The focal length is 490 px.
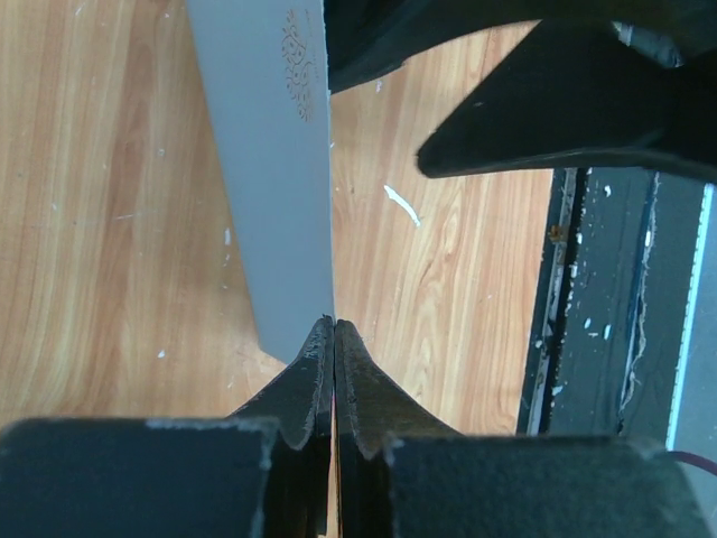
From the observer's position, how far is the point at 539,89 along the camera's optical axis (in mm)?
171

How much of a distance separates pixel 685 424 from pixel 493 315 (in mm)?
211

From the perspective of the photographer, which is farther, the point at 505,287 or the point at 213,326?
the point at 505,287

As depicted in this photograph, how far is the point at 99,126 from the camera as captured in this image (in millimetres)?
232

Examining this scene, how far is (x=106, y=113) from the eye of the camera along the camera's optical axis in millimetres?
234

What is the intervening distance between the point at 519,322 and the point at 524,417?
0.226ft

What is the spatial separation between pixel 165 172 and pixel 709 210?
411 mm

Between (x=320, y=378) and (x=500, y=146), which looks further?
(x=500, y=146)

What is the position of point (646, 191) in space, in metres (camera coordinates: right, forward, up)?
(0.217, 0.371, 0.058)

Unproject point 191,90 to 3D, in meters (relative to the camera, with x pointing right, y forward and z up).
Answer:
(-0.087, 0.248, 0.093)

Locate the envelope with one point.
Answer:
(270, 168)

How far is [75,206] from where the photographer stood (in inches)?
9.05

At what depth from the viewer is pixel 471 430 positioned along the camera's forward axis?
0.323 m

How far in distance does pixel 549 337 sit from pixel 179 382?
0.250m

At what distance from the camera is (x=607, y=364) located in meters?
0.364

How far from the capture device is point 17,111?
0.219 m

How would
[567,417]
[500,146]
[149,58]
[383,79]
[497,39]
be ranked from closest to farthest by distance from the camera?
[500,146] < [149,58] < [383,79] < [497,39] < [567,417]

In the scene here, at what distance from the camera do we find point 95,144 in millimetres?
232

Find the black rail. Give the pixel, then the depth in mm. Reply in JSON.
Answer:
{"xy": [595, 291], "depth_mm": 358}
